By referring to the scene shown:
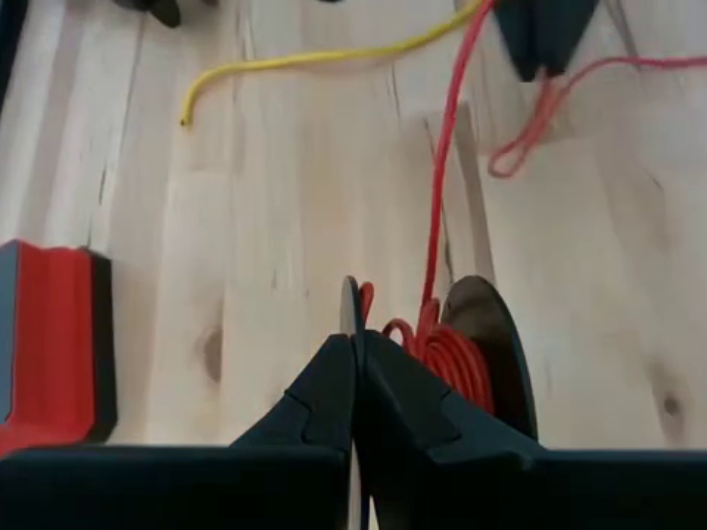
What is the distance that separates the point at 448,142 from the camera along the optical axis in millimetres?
229

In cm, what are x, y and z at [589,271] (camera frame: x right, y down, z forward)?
(9.1, 0.3, 19.3)

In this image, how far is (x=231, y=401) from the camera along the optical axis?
0.731 ft

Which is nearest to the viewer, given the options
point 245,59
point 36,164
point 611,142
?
point 611,142

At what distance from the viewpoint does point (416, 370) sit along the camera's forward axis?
8.3 cm

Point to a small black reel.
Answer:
(458,342)

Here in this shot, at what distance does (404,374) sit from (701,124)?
18.8 centimetres

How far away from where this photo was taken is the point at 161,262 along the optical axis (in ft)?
0.862

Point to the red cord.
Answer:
[441,177]

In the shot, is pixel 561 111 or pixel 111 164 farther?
pixel 111 164

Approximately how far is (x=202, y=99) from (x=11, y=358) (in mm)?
182

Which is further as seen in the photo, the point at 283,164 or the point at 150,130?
the point at 150,130

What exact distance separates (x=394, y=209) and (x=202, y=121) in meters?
0.141

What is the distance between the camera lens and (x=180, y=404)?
0.231m

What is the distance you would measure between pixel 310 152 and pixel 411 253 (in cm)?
8.2

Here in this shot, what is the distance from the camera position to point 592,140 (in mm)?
209

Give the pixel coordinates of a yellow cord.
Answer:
(326,56)

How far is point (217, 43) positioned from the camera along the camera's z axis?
0.304 m

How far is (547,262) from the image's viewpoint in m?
0.199

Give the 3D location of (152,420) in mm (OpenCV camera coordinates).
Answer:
(-102, 79, 233)
